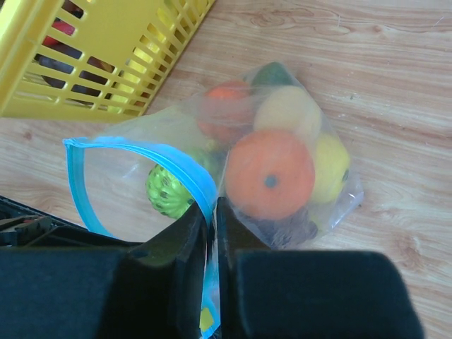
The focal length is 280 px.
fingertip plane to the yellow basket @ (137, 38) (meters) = 0.21
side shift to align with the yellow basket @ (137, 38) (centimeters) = 9 left
